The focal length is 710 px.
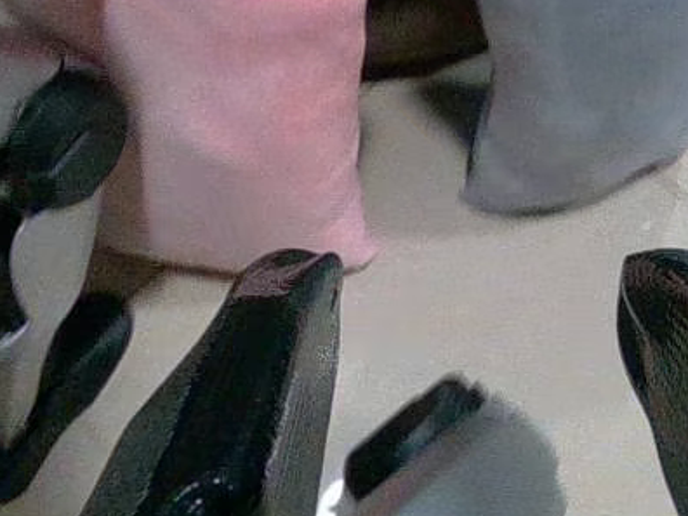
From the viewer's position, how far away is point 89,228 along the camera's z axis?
483 millimetres

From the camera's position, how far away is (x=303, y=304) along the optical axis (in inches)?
3.06

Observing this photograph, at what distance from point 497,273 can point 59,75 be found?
1.395 feet

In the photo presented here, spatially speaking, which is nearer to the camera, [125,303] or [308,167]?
[308,167]

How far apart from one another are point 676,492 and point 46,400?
583 millimetres

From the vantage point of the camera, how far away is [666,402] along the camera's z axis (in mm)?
86

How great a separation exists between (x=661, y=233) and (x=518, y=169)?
0.181m

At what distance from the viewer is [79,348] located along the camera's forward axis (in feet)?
2.017

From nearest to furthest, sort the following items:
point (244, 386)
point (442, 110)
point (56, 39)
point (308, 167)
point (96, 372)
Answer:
point (244, 386) → point (56, 39) → point (308, 167) → point (96, 372) → point (442, 110)

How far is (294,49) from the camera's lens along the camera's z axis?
0.433 meters

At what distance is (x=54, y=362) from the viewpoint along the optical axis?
595 mm

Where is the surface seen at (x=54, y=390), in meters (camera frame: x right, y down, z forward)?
(-0.226, 0.103, 0.597)

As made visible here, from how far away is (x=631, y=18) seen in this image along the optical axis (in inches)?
17.91

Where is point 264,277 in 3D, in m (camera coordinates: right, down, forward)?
(-0.009, 0.002, 0.086)

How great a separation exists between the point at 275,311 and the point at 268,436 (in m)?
0.015

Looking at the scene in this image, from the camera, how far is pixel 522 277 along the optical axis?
26.46 inches

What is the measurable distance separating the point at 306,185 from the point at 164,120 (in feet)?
0.366

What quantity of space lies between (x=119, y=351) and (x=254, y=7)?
1.169 feet

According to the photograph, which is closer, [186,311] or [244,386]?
[244,386]

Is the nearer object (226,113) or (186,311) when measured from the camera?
(226,113)

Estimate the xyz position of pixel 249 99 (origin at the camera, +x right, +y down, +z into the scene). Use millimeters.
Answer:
(-60, -102, 457)

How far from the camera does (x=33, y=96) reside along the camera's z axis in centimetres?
37.7

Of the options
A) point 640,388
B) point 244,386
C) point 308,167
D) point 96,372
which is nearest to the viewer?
point 244,386
